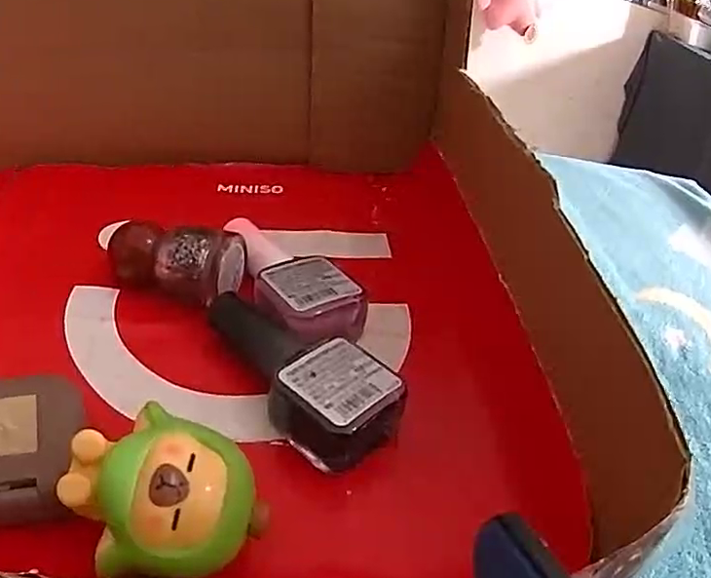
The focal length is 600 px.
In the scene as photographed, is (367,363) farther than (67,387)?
Yes

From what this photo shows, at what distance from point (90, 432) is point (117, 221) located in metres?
0.166

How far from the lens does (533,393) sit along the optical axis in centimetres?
18.2

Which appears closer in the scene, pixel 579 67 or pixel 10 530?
pixel 10 530

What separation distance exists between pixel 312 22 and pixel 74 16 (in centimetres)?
12.5

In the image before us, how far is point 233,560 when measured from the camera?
0.478 feet

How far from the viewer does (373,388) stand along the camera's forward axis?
0.179m

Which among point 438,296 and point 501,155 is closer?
point 501,155

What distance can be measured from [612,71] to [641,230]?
1.277 metres

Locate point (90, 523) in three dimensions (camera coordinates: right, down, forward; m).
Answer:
(-0.072, 0.065, 0.144)

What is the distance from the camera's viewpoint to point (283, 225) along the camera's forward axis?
29.2 cm

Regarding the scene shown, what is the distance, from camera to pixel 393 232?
0.295 meters

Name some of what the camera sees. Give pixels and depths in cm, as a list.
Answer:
- grey case (0,446): 14.0 cm
- cardboard box (164,52): 28.9 cm

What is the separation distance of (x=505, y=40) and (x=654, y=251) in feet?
3.804

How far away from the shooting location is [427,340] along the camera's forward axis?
0.230 meters

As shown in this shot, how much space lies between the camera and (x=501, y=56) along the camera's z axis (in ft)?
4.437

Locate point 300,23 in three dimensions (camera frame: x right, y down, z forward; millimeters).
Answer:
(-23, -138, 289)

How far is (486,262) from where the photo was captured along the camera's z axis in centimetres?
23.7
